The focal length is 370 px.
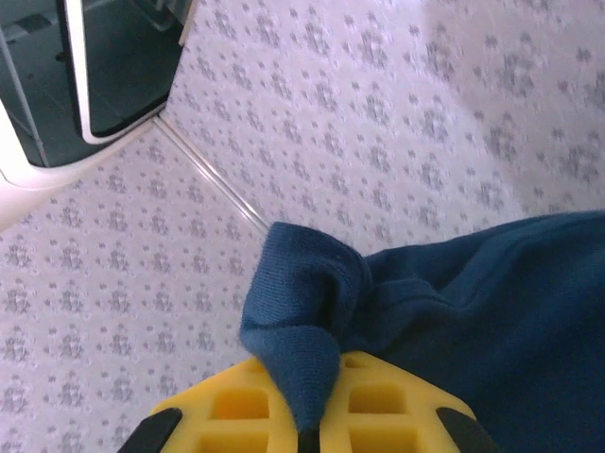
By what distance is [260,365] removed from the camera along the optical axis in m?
0.079

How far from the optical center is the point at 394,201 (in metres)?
0.634

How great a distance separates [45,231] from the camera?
2.298 feet

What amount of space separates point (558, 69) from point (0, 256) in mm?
877

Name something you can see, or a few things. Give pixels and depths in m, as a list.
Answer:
- patterned wall [378,113]: 0.529 m

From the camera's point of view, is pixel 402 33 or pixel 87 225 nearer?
pixel 402 33

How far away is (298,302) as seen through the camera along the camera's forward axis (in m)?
0.077

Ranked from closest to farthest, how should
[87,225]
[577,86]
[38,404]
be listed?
[577,86]
[38,404]
[87,225]

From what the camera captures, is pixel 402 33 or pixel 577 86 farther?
pixel 402 33

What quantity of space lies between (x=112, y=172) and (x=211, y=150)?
0.712 ft

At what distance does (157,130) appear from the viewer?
865 mm

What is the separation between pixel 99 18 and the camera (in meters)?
2.666

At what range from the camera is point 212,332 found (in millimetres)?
823

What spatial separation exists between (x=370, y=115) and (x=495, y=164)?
0.605ft

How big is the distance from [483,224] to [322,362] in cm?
55.8

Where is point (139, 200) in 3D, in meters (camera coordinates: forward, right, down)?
(0.809, -0.362, -0.058)

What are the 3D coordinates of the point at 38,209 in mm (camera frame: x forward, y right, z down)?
(702, -510, -34)

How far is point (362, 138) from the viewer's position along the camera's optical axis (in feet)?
1.894
